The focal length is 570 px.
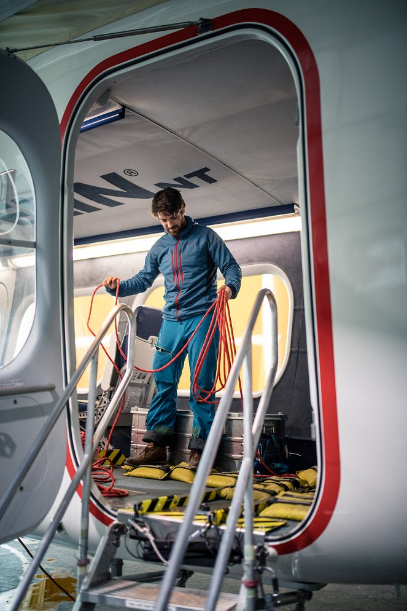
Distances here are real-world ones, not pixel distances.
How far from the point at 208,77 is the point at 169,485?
255cm

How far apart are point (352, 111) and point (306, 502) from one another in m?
1.84

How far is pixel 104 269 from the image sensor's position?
7418 mm

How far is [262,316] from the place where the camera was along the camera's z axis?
20.1 feet

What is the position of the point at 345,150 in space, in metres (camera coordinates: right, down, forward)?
(0.60, -0.66, 2.42)

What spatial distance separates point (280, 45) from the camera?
2.60 meters

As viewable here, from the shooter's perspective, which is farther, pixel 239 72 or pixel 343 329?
pixel 239 72

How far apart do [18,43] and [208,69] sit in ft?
3.72

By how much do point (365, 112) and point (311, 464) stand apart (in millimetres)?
3638

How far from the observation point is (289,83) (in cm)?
364

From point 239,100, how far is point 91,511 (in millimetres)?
2772

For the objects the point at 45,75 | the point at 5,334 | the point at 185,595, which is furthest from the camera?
the point at 45,75

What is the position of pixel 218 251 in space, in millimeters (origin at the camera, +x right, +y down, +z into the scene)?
(111, -388, 4094)

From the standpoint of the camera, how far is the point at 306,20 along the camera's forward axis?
254 cm

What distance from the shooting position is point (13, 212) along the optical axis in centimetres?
285

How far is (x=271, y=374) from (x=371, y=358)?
1.65ft

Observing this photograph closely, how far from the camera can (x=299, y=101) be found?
8.32 ft

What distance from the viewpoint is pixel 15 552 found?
16.5 feet

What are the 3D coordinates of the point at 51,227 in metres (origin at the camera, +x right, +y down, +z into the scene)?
(-0.80, -0.41, 2.98)

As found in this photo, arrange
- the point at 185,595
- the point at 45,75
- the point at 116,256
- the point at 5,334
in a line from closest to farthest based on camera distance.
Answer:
1. the point at 185,595
2. the point at 5,334
3. the point at 45,75
4. the point at 116,256

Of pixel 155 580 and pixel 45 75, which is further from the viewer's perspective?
pixel 45 75

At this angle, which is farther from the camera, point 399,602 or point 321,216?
point 399,602

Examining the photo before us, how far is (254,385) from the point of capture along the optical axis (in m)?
6.21
